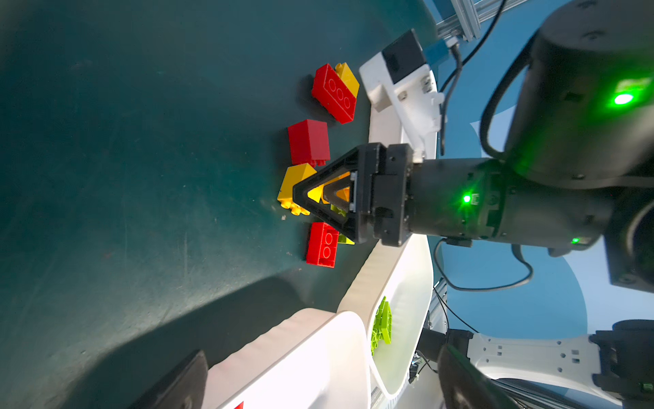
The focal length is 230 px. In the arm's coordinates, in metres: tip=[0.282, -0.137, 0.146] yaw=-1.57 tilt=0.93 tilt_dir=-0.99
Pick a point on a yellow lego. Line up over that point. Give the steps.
Yellow lego: pixel (343, 71)
Going straight down, the gripper lands at: (194, 290)
Error right in the picture: about 0.174 m
Error up in the picture: about 0.234 m
Picture right, in the arm's axes = (cos(yaw), sin(yaw)) = (cos(-1.57), sin(-1.57)) = (0.001, -1.000)
Picture up, in the arm's axes = (-sin(yaw), cos(yaw)) = (1.000, 0.001)
Move = error right * picture right + error up * picture up = 0.174 * (0.001, -1.000) + 0.234 * (1.000, 0.001) = (0.234, -0.174) m
Target = tip + move = (0.282, -0.137) + (0.234, -0.174) = (0.516, -0.311) m
Length of the move = sqrt(0.234^2 + (-0.174)^2) = 0.292 m
Already lined up (within 0.02 m)? 0.292 >= 0.02, so no
